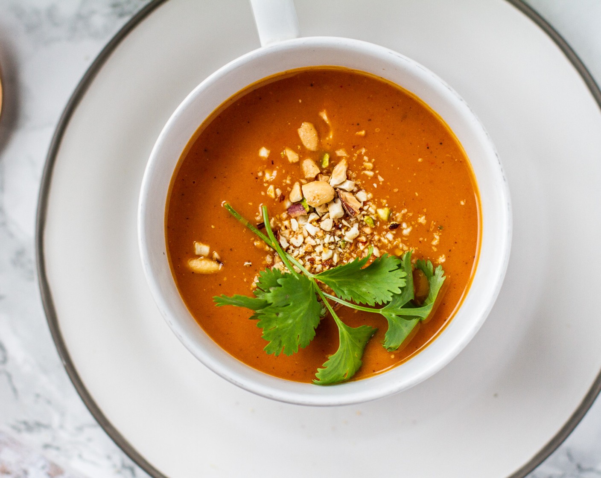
From the cilantro sprig near <350, 288>, how far is the orange soup near <319, 207>? Round it. Reply in plain English.
I'd say 3 centimetres.
Estimate the distance between the camera and the mug rim near <282, 385>. Round it. Reply in plain English.
About 23 centimetres from the camera.
Depth to the cilantro sprig near <350, 288>, please. Round it. Reply in plain English.
It's roughly 23 centimetres from the lens.
Can you tell how far the orange soup near <319, 207> is from the camera? Round it. Reply in plain English.
I'd estimate 23 centimetres.
Measure how far the surface at <204, 230> and the mug rim near <282, 385> are from each other. Round it. Reply in plain English.
My estimate is 5 centimetres.
From the camera, how far is the cilantro leaf near <406, 307>? Round it. Reply in plain English.
Roughly 23 centimetres.
how far is the surface at <287, 130> from the surface at <376, 279> in real life
Round it. Reply in plain English.
Estimated: 5 centimetres.
